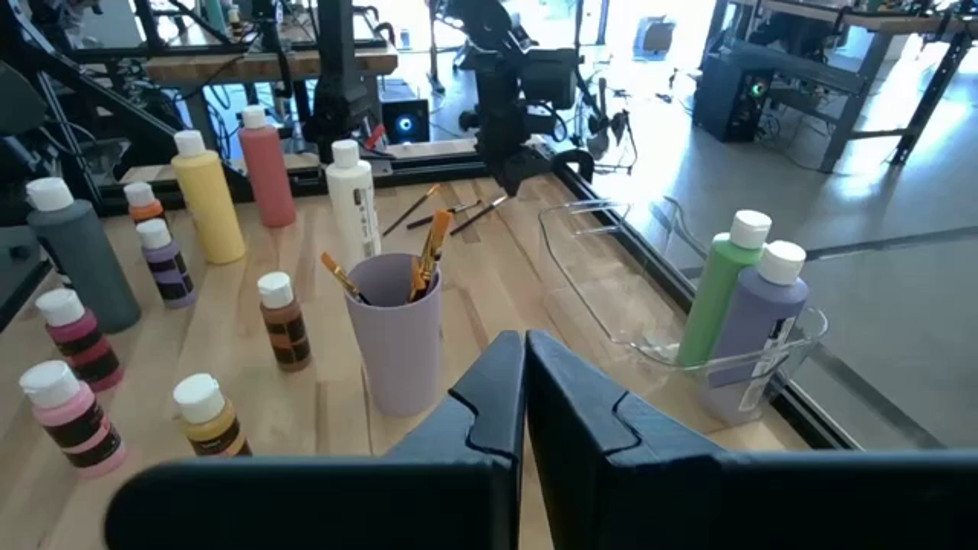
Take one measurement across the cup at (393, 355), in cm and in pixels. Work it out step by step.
True span ≈ 14.1 cm
Endpoints: (393, 254), (393, 414)
Span in pixels = 414 − 254 = 160 px
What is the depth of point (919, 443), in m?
1.389
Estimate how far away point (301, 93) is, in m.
1.573
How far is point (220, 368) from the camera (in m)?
0.479
